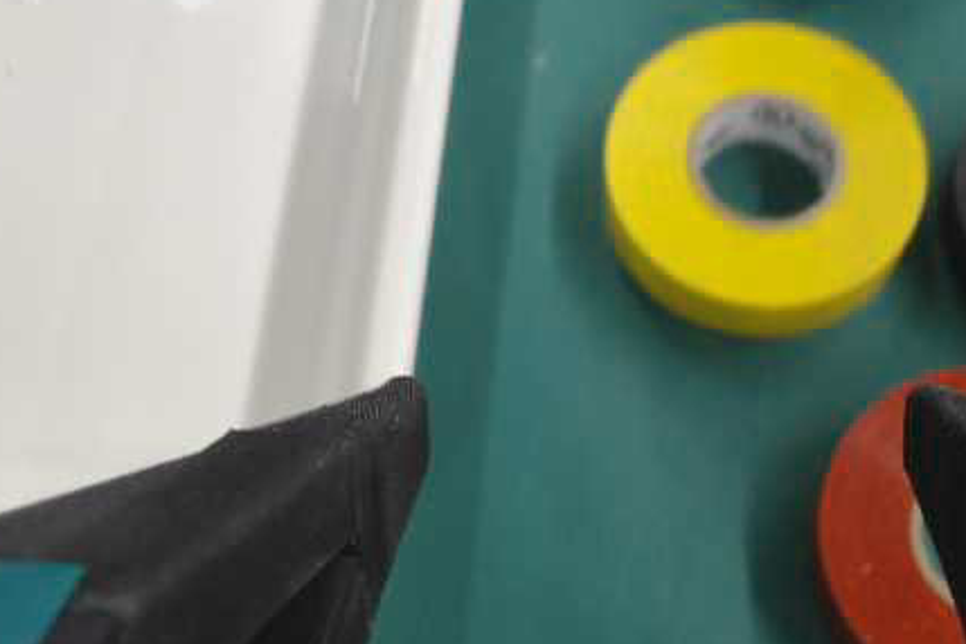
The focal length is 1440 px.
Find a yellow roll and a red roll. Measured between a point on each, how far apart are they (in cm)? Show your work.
Yellow roll: at (777, 84), depth ≈ 34.1 cm
Red roll: at (879, 555), depth ≈ 29.6 cm
Gap in the image plane ≈ 10.7 cm
Depth gap = 34.1 - 29.6 = 4.5 cm
Total distance = √(gap in the image plane² + depth gap²) = √(10.7² + 4.5²) = 11.6 cm
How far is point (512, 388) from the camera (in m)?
0.324
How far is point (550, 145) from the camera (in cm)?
35.0
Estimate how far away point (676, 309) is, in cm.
33.2
